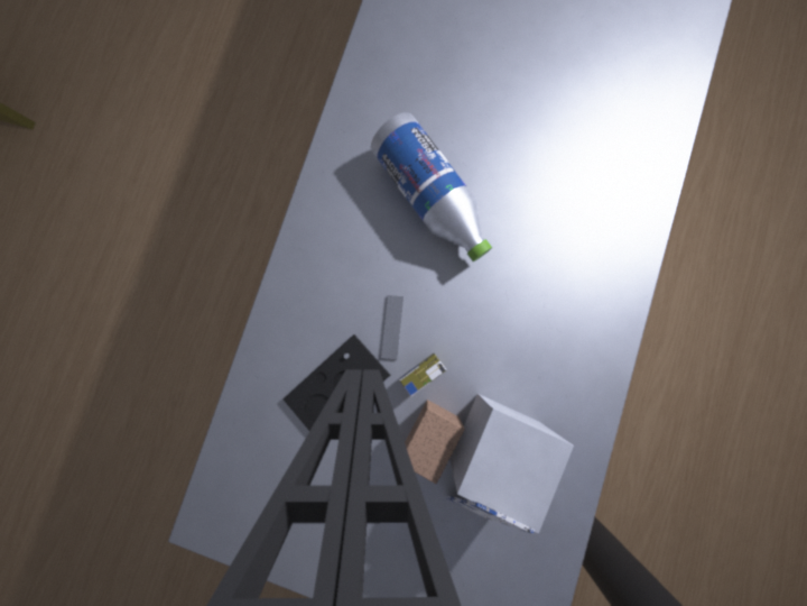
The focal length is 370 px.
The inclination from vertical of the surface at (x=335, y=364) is 89°.
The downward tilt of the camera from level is 83°.
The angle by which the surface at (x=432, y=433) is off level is 0°.
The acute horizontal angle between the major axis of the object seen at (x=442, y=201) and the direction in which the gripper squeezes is 55°.
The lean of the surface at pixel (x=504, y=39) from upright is 90°.
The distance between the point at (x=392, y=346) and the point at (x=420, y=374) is 7.6 centimetres.
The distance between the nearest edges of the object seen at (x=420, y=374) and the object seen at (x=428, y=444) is 2.1 centimetres.
